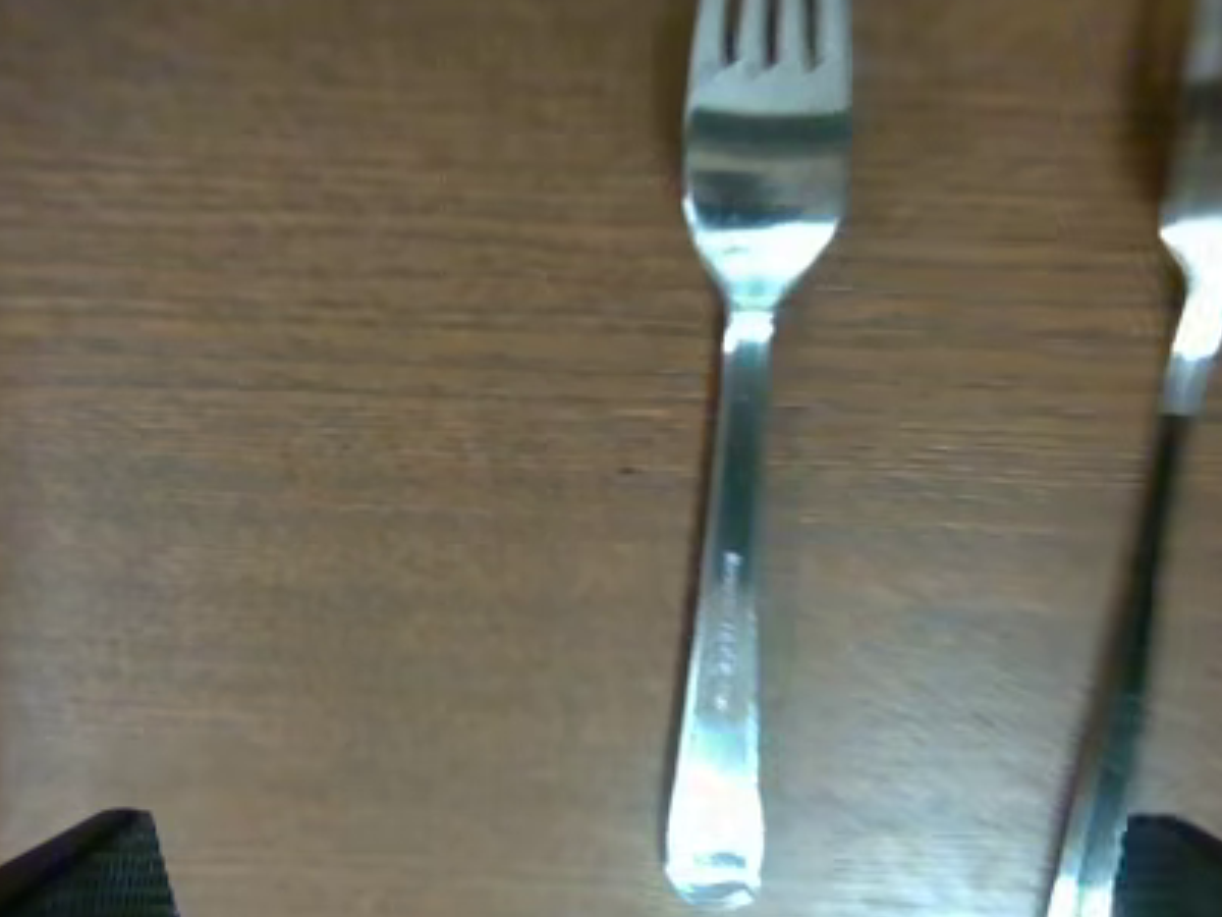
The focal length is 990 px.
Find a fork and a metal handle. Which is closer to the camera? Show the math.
Fork: pixel (765, 77), depth ≈ 16.6 cm
Metal handle: pixel (716, 839), depth ≈ 20.2 cm
Compare the depths: 16.6 < 20.2
Closer to the camera: fork
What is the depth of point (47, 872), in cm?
7.8
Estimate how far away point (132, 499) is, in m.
0.191
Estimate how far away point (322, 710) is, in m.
0.200
